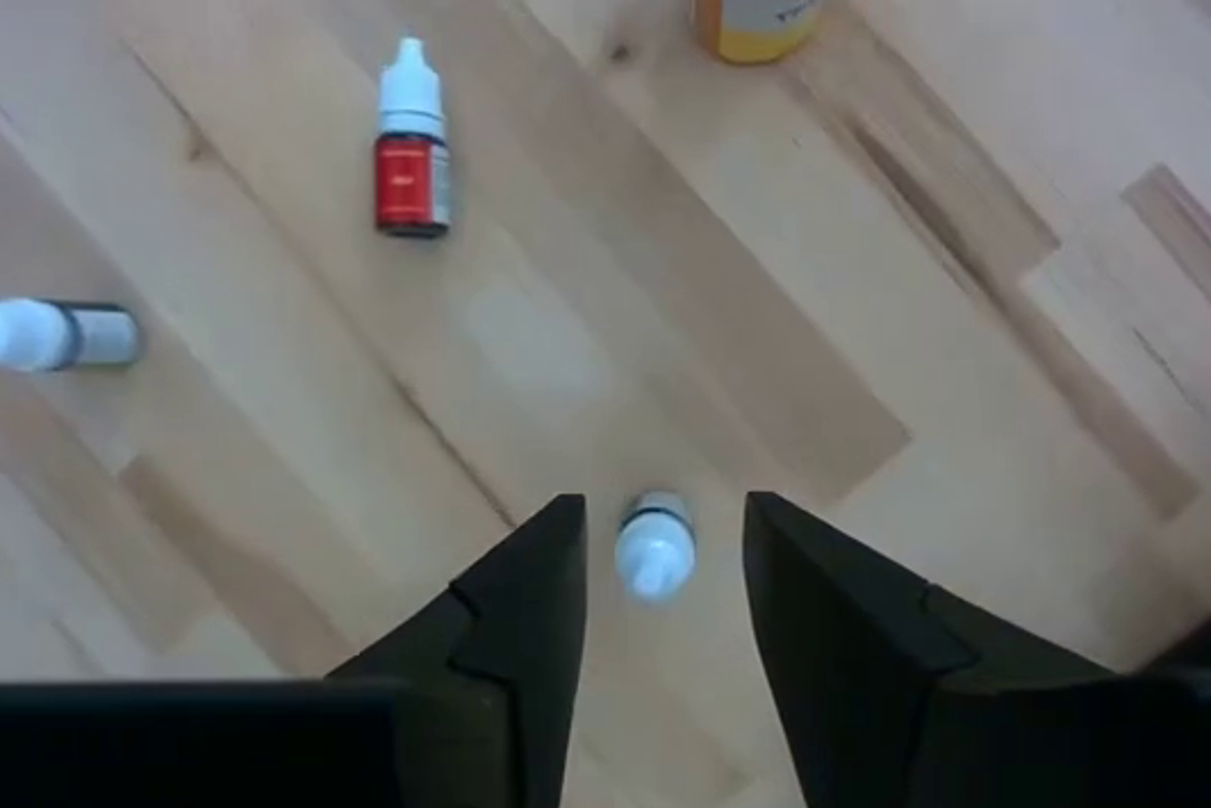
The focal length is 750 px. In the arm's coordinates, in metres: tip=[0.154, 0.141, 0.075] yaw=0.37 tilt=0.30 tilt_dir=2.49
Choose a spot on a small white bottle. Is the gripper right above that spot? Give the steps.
Small white bottle: pixel (14, 333)
Where the gripper would land: (705, 442)
Offset right in the image: about -0.163 m
Offset up in the image: about 0.027 m
Image right, in the arm's axes = (cos(yaw), sin(yaw)) = (cos(0.37), sin(0.37)) = (0.932, 0.362)
Image up, in the arm's axes = (-sin(yaw), cos(yaw)) = (-0.362, 0.932)
Move = offset right * image right + offset up * image up = -0.163 * (0.932, 0.362) + 0.027 * (-0.362, 0.932) = (-0.162, -0.034) m
New position = tip + move = (0.154, 0.141) + (-0.162, -0.034) = (-0.008, 0.107) m
Length of the move = sqrt((-0.162)^2 + (-0.034)^2) = 0.166 m
Lined up (within 0.02 m)? 0.166 >= 0.02, so no
